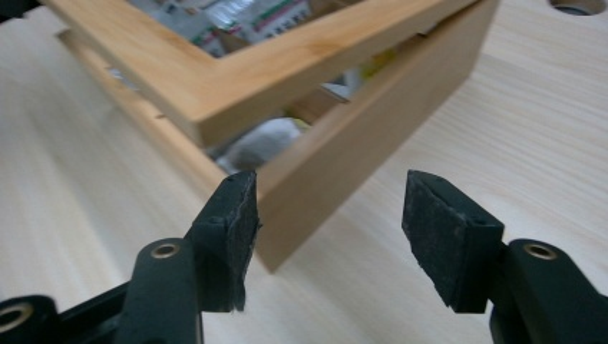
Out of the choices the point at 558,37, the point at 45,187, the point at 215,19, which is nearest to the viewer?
the point at 215,19

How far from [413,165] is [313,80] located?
0.443 feet

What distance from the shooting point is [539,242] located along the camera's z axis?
0.065m

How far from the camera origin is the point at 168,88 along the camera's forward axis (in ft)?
0.324

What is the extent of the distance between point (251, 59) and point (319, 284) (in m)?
0.130

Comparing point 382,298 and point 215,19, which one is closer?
point 382,298

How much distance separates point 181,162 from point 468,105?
0.217 metres

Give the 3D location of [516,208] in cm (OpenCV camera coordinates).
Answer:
(13.3, 2.3, 19.3)

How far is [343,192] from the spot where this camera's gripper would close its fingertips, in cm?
8.7

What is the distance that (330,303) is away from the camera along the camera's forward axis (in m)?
0.174

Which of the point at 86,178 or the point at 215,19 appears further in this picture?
the point at 86,178

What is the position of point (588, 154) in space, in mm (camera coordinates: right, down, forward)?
(192, -12, 209)

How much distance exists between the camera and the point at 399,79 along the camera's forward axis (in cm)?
16.5

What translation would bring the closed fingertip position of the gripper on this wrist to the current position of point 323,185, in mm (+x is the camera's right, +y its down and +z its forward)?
(2, 1, 57)

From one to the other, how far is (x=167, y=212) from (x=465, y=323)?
0.196 meters

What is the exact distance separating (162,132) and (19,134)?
23.1cm

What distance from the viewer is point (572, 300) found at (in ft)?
0.167

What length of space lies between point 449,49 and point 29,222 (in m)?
0.316

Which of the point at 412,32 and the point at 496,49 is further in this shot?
the point at 496,49

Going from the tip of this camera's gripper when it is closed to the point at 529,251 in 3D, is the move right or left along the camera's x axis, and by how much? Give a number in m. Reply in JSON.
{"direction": "right", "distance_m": 0.038}

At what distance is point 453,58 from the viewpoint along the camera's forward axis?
0.679 feet

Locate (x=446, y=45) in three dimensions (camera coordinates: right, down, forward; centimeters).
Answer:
(8.6, -7.6, 18.6)

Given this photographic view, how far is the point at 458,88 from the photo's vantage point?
0.838 ft

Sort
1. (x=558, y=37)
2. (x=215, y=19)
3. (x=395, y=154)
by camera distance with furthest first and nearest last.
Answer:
1. (x=558, y=37)
2. (x=395, y=154)
3. (x=215, y=19)

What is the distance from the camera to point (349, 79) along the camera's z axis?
184mm

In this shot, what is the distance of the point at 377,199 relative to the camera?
0.679 feet

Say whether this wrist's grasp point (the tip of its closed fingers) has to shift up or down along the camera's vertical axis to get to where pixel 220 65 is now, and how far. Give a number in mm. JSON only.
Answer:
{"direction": "up", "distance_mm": 43}
